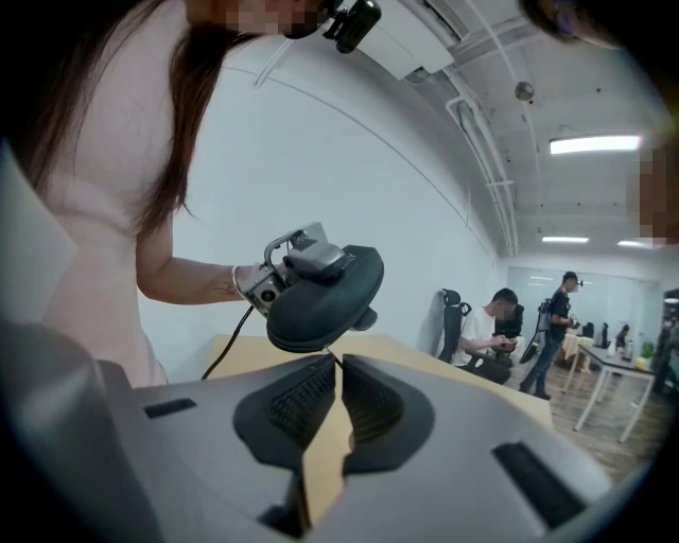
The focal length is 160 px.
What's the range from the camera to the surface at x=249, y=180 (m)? roughly 0.605 m
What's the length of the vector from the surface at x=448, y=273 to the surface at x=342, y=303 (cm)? roughly 183.4 cm
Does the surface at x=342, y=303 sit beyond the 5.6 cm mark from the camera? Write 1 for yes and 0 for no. 1
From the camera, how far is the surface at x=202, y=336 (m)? roughly 0.529 m
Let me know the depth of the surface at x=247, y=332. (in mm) roughly 644 mm
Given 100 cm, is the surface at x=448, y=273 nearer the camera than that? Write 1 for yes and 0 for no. 0
